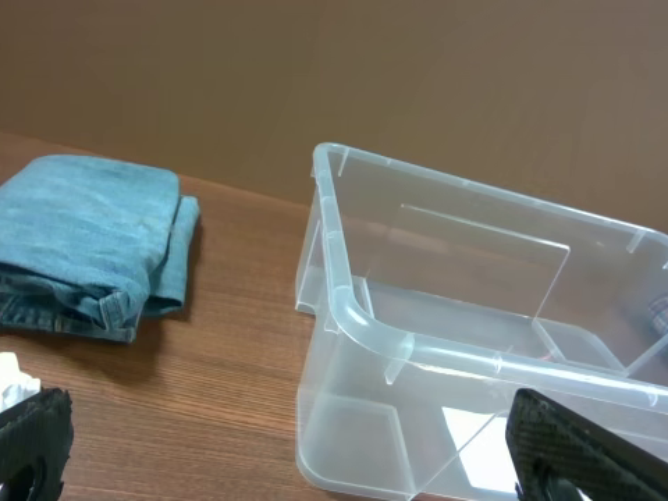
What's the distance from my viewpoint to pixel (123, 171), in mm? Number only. 448
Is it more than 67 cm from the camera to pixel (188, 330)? No
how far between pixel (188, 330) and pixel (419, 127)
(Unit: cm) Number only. 38.9
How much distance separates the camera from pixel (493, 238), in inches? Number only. 18.9
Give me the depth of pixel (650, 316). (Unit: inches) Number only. 19.4
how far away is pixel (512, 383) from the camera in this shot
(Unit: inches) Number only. 8.3
